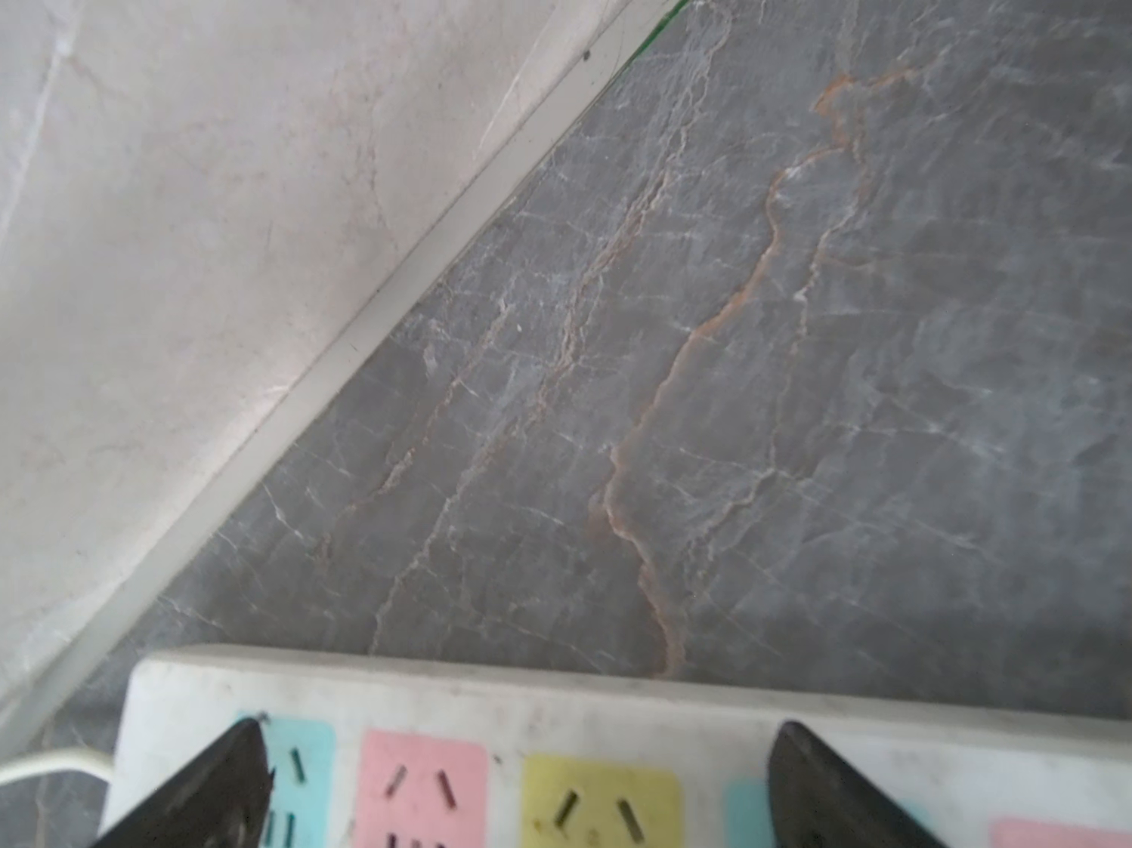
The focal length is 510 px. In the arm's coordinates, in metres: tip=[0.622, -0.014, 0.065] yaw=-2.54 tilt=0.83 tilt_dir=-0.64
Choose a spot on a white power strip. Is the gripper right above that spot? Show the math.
White power strip: at (469, 784)
Where the gripper would land: (560, 724)
Offset right in the picture: about -0.022 m
Offset up in the picture: about -0.013 m
Picture right, in the arm's axes = (cos(yaw), sin(yaw)) = (cos(-2.54), sin(-2.54)) = (-0.824, -0.566)
Picture up, in the arm's axes = (-sin(yaw), cos(yaw)) = (0.566, -0.824)
Move = offset right * picture right + offset up * picture up = -0.022 * (-0.824, -0.566) + (-0.013) * (0.566, -0.824) = (0.011, 0.023) m
New position = tip + move = (0.622, -0.014) + (0.011, 0.023) = (0.633, 0.009) m
Distance to move = sqrt(0.011^2 + 0.023^2) = 0.025 m
Lined up (within 0.02 m)? 0.025 >= 0.02, so no
